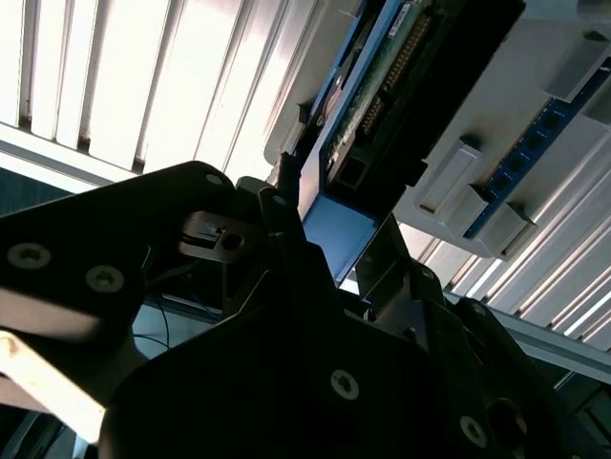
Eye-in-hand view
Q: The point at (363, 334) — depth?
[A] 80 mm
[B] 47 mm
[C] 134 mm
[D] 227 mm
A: [A]
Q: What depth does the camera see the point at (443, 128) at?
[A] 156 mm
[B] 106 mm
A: [B]
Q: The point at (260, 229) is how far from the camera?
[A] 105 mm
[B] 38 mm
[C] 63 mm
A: [A]
